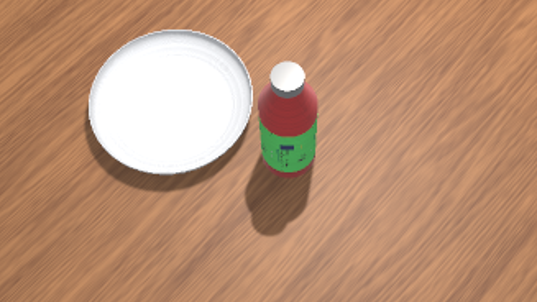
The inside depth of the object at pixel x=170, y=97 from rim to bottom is 2.0 centimeters.
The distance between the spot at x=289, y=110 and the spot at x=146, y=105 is 21.4 centimeters.
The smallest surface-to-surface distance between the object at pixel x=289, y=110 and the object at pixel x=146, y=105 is 2.1 centimeters.
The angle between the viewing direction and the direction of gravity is 25 degrees.
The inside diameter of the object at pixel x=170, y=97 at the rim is 17.4 centimeters.
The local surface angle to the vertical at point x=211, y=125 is 90 degrees.
